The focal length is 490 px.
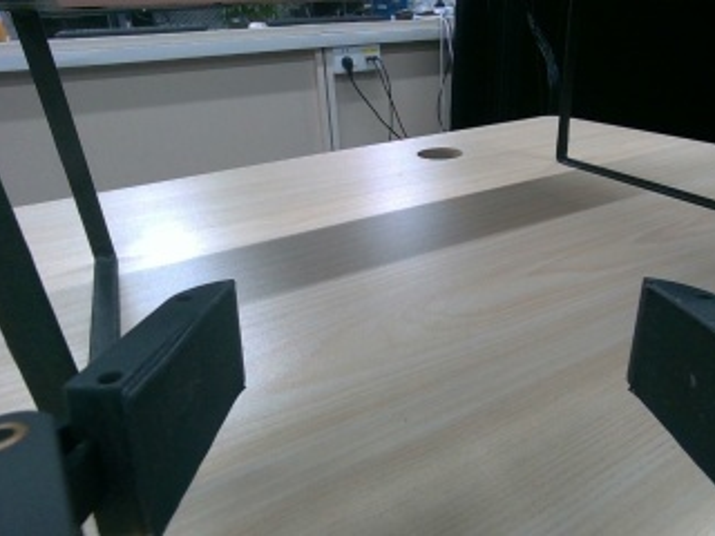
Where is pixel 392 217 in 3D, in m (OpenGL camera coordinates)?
(0.030, 0.042, -0.403)

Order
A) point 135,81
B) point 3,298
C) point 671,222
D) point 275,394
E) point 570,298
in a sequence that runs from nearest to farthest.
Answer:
point 3,298
point 275,394
point 570,298
point 671,222
point 135,81

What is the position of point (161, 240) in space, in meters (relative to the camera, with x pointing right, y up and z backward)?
(-0.149, 0.021, -0.386)

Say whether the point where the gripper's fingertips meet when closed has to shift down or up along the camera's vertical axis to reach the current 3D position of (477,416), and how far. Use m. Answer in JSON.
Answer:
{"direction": "down", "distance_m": 0.055}

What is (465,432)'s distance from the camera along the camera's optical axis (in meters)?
0.19

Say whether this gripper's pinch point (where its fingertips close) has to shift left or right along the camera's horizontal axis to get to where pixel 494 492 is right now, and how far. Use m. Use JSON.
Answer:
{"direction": "right", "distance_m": 0.029}

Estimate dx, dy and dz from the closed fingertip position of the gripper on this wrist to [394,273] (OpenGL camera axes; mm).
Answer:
(6, 4, -205)

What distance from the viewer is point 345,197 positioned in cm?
45.5

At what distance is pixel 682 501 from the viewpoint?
0.505 feet

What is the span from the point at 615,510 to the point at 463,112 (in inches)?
54.89

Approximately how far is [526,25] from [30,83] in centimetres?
119.3

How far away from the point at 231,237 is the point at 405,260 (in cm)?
14.1

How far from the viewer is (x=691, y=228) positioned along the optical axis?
34.9 centimetres

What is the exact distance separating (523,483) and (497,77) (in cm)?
131.3

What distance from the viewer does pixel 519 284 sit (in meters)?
0.29

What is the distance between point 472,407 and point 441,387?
0.02 m

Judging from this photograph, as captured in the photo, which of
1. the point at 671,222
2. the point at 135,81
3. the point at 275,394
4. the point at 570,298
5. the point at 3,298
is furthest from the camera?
the point at 135,81

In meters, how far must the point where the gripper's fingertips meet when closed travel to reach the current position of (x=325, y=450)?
0.11

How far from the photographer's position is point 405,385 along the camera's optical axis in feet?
0.73

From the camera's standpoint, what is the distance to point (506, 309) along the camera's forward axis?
0.890 ft

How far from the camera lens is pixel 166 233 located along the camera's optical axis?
1.304ft

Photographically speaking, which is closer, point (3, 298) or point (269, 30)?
point (3, 298)

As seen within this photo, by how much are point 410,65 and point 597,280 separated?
1.38 m

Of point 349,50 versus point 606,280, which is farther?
point 349,50

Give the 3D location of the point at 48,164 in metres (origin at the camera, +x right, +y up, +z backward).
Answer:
(-0.747, 0.252, -1.237)

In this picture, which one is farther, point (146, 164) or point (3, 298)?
point (146, 164)

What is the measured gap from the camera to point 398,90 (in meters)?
1.53
